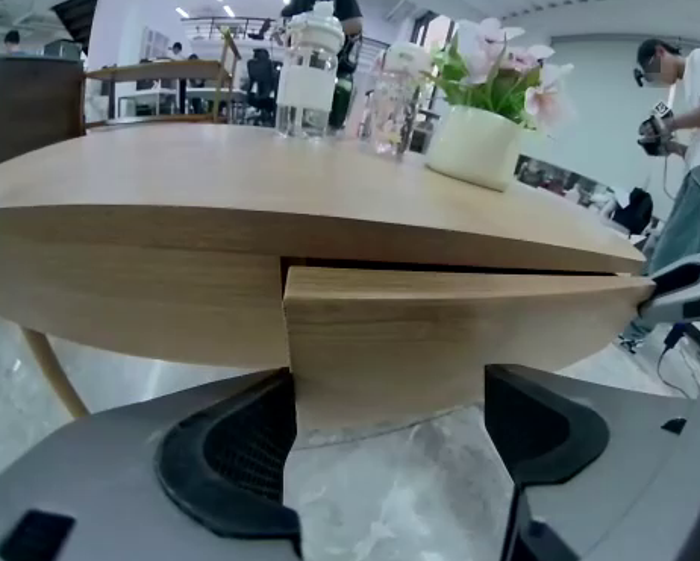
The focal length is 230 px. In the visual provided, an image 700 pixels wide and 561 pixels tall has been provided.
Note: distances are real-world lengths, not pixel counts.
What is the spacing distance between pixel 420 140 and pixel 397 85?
4.322m

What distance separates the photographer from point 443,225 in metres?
0.078

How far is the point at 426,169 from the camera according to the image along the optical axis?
22.5cm

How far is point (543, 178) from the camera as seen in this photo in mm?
2040

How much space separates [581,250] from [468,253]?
85 mm

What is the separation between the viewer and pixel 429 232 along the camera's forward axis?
75mm

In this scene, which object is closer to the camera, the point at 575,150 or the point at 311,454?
the point at 311,454

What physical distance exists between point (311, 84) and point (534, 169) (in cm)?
323.1

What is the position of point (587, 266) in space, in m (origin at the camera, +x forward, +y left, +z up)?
(0.098, -0.147, 0.005)

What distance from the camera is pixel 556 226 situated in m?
0.125

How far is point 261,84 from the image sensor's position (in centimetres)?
266.9

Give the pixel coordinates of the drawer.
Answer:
(412, 343)

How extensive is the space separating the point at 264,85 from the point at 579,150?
433.1cm

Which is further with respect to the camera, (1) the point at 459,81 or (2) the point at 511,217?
(1) the point at 459,81

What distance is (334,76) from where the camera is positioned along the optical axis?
0.255 metres

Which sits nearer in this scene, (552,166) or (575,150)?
(575,150)

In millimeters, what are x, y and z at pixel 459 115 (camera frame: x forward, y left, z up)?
(178, -105, 164)

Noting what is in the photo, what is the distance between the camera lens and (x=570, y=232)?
0.121m
